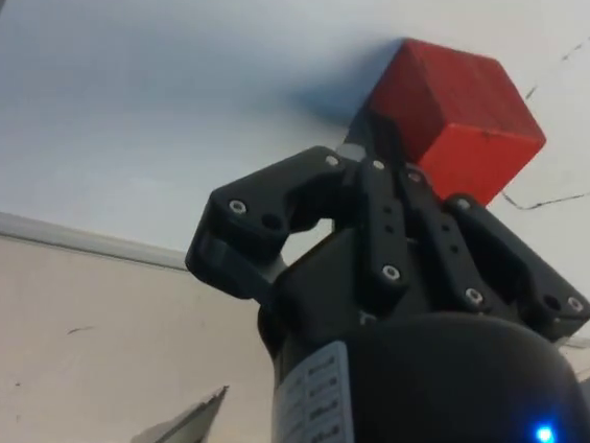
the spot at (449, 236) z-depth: 16.3 centimeters
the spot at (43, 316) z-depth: 37.5 centimeters
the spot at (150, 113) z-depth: 26.4 centimeters
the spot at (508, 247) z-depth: 17.7 centimeters
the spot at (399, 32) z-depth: 25.7 centimeters
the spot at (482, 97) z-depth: 23.8 centimeters
